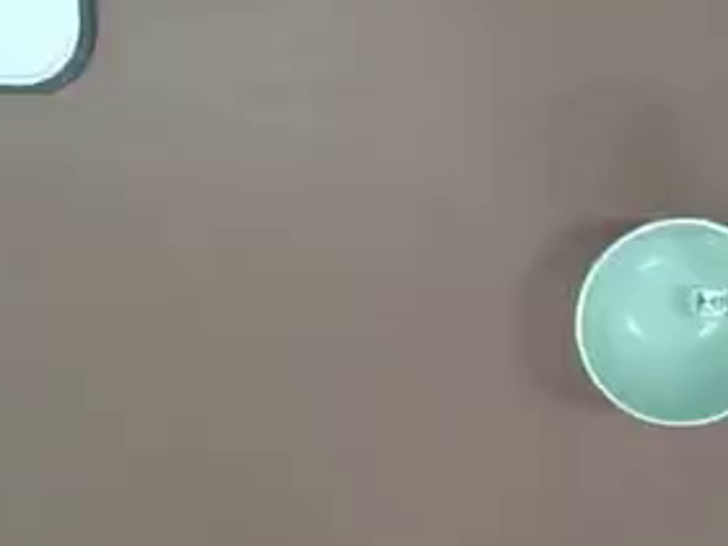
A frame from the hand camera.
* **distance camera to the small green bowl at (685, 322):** 588 millimeters
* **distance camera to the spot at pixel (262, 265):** 647 millimeters
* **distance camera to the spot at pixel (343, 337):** 643 millimeters
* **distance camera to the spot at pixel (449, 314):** 629 millimeters
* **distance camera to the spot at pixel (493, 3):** 597 millimeters
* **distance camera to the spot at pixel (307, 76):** 625 millimeters
